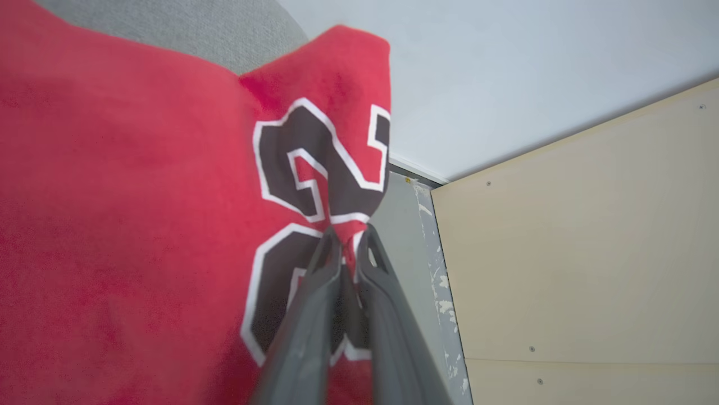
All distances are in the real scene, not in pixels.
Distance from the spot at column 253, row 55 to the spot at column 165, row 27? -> Approx. 0.063 meters.
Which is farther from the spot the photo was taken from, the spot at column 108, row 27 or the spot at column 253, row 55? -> The spot at column 253, row 55.
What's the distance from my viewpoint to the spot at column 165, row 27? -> Approx. 0.163 meters.
